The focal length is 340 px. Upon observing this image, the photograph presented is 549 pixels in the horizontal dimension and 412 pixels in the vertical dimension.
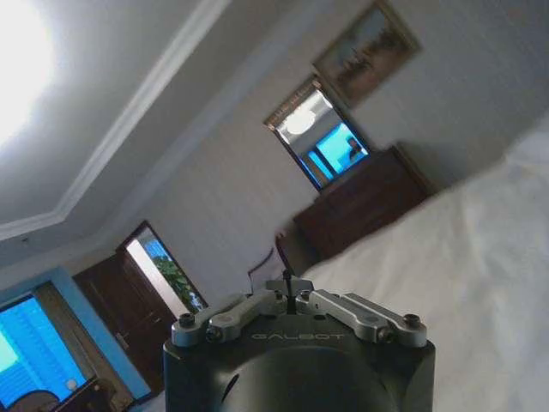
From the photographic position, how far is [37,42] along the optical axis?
74.83 inches

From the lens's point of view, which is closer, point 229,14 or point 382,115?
point 229,14

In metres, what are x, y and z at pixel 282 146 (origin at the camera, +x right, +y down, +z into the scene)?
(0.127, -0.655, 3.546)

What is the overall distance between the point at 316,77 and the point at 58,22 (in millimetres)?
2126

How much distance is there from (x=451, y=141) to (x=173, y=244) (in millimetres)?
3459

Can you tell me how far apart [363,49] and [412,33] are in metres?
0.41

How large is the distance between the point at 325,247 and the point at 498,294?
2.60m

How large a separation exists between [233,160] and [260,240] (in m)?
0.97

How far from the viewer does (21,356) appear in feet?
12.90

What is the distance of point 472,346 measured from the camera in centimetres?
49.6

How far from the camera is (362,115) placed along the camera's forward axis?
3.16 meters

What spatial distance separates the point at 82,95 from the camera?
97.78 inches

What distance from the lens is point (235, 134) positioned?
373.0 cm

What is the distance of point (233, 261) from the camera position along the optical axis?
4.17 meters

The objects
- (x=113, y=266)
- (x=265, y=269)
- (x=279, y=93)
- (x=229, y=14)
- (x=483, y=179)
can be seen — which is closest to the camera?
(x=483, y=179)

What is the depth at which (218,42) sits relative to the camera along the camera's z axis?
9.165ft

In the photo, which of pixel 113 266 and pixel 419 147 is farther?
pixel 113 266

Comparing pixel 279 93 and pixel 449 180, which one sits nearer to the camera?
pixel 449 180

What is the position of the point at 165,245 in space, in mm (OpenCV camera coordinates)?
(-1438, 499, 4572)

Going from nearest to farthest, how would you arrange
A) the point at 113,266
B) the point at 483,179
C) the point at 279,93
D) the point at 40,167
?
the point at 483,179 → the point at 40,167 → the point at 279,93 → the point at 113,266

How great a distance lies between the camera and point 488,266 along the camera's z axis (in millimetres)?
635

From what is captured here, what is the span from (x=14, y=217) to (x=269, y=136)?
8.763 ft

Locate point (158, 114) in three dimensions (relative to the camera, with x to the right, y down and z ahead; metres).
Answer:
(-1.059, -0.885, 3.155)
